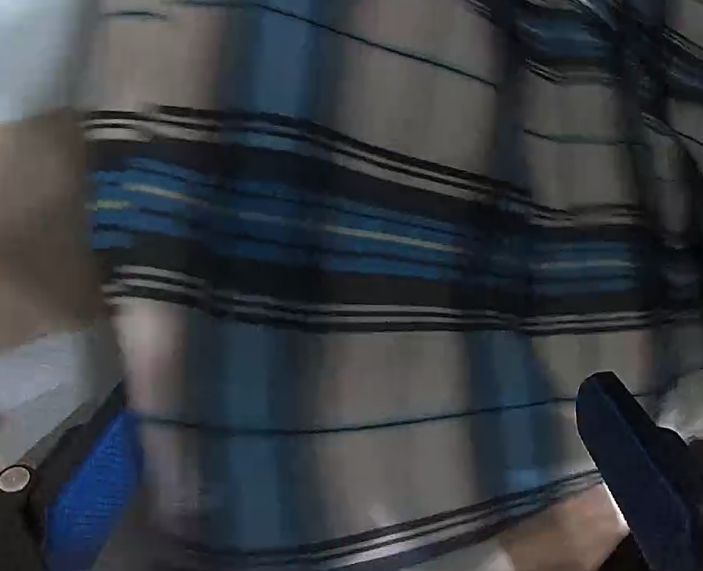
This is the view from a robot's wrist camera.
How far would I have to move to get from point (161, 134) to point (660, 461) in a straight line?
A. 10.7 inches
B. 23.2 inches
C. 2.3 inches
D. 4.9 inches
D.
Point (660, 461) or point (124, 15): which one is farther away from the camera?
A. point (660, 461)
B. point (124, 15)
B.
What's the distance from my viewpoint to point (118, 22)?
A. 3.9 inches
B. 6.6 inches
A.
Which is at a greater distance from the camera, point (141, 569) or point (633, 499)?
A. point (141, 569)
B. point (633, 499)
A.
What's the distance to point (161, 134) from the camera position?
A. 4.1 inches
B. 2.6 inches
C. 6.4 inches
A.
